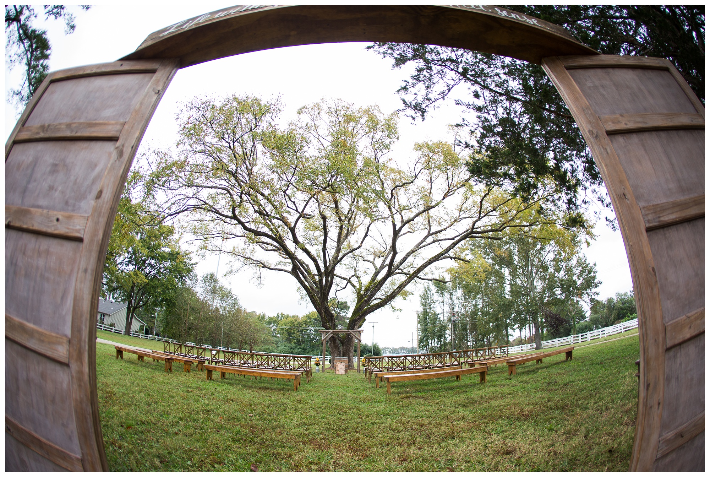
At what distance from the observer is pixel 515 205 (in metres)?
12.5

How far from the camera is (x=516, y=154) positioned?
618cm

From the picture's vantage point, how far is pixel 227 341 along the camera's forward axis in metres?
12.2

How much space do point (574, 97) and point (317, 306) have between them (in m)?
11.2

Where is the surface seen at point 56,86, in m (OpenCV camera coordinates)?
(-2.43, -1.24, 2.50)

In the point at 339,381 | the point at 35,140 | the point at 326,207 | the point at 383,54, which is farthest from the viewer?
the point at 326,207

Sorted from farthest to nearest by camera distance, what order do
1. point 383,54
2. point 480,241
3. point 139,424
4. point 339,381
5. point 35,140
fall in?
1. point 480,241
2. point 339,381
3. point 383,54
4. point 139,424
5. point 35,140

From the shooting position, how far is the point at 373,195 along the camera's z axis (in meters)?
11.1

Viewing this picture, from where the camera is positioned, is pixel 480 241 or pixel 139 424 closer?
pixel 139 424

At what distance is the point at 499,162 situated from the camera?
6723 mm

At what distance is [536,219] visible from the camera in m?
12.0

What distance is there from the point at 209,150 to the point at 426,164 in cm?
823

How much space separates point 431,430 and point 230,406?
11.4 feet

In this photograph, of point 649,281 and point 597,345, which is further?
point 597,345

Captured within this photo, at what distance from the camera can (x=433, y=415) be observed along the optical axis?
532 cm

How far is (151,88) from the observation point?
2.32m

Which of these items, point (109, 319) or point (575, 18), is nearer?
point (575, 18)

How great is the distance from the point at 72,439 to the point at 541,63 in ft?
14.2

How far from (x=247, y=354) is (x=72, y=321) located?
9.69 meters

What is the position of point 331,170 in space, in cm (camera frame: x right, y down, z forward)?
(-80, -230, 1041)

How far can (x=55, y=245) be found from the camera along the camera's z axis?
2.03m

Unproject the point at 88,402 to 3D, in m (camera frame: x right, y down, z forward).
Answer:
(-1.62, 1.00, 1.86)

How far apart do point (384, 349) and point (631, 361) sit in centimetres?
1158
